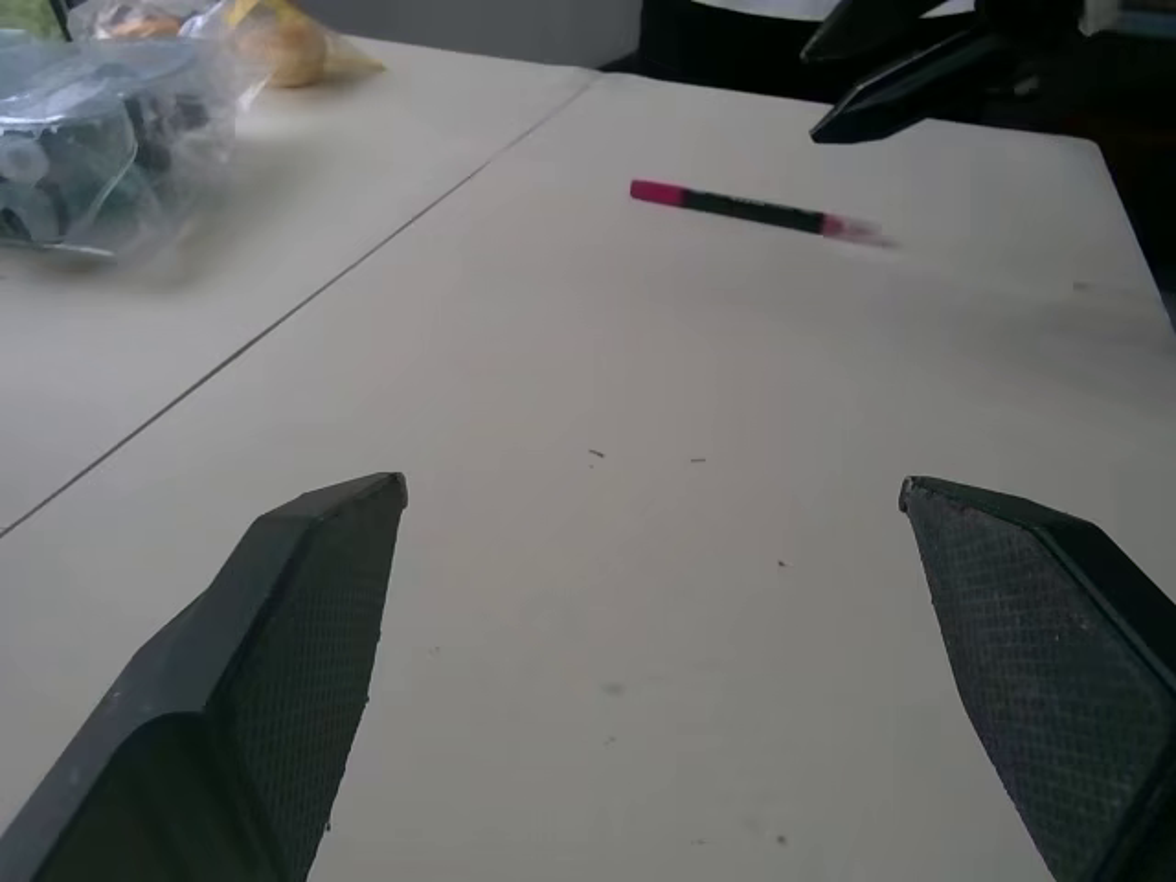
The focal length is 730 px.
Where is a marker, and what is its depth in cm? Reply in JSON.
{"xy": [746, 206], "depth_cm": 40.3}
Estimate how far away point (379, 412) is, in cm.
26.3
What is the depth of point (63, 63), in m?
0.366
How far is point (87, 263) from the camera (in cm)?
33.2
